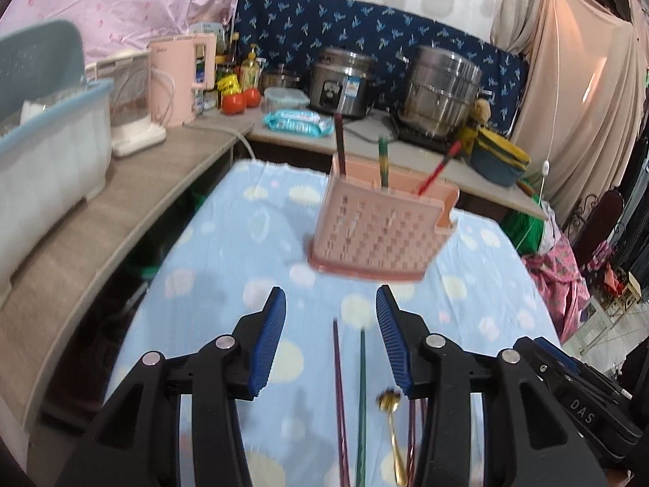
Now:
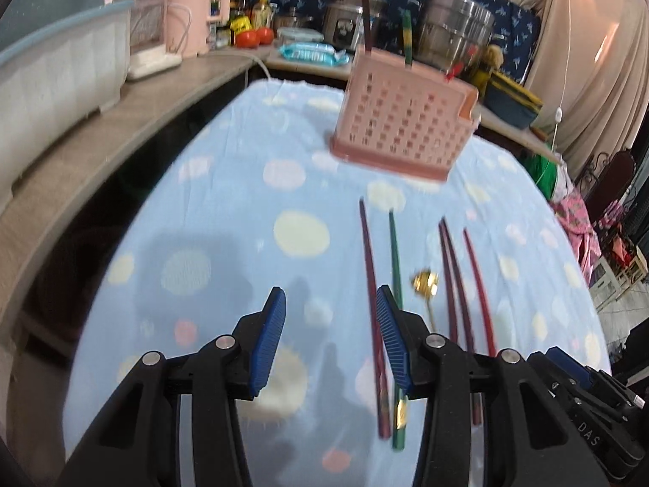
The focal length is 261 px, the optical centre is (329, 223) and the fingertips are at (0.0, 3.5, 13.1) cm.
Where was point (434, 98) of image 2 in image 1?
[410, 214]
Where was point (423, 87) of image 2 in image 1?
[398, 206]
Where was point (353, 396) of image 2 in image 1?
out of view
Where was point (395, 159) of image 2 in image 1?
[371, 270]
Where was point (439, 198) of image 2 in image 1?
[413, 303]
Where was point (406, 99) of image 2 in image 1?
[382, 219]
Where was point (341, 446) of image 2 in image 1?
out of view
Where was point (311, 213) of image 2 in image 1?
[288, 337]
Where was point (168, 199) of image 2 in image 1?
[158, 317]
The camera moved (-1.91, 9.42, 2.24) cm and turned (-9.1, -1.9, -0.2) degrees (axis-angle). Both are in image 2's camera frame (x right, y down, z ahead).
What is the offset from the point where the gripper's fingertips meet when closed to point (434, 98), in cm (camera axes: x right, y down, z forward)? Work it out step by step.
In image 1: (410, 214)
Lens distortion: too large to triangulate
Depth ~ 26.9 cm
Right of the camera ~ 12.6 cm
Down from the camera ~ -15.0 cm
Offset = (right, down, depth) - fingertips = (12.6, -15.0, 26.9) - (0.0, 3.5, 13.1) = (12.6, -18.5, 13.8) cm
Would closing now pinch that exact spot? no
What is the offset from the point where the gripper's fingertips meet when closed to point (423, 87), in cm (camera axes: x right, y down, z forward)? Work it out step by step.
In image 1: (398, 206)
Lens distortion: too large to triangulate
Depth ~ 26.0 cm
Right of the camera ~ 10.9 cm
Down from the camera ~ -15.9 cm
Offset = (right, down, depth) - fingertips = (10.9, -15.9, 26.0) - (0.0, 3.5, 13.1) = (10.9, -19.4, 12.9) cm
Would closing now pinch that exact spot? no
